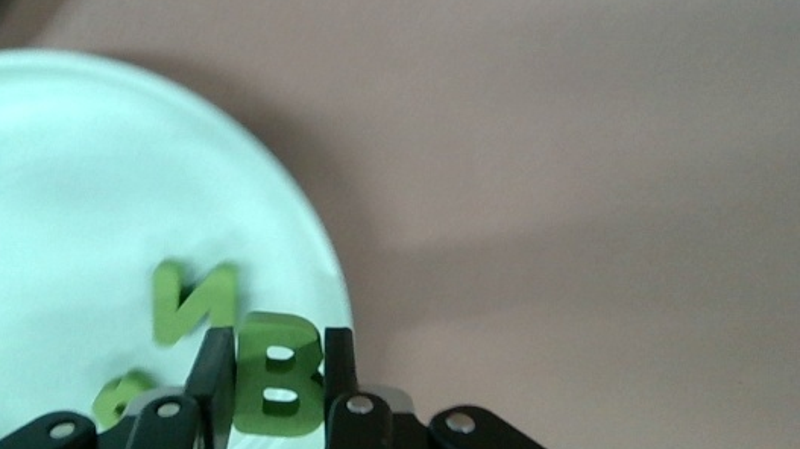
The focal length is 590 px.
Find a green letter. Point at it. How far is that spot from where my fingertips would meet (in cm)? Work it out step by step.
Where the fingertips would meet: pixel (278, 357), depth ~ 16.4 cm
Green letter: pixel (278, 387), depth ~ 14.4 cm
Forward = object depth - fingertip depth = 14.4 - 16.4 = -2.0 cm
Right of the fingertips ~ 0.1 cm
Down from the fingertips ~ 0.0 cm
Distance = sqrt(forward**2 + right**2 + down**2) = sqrt((-2.0)**2 + 0.1**2 + 0.0**2) = 2.0 cm
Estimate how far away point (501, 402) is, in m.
0.225
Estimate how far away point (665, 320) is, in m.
0.216
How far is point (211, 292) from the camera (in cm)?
20.9
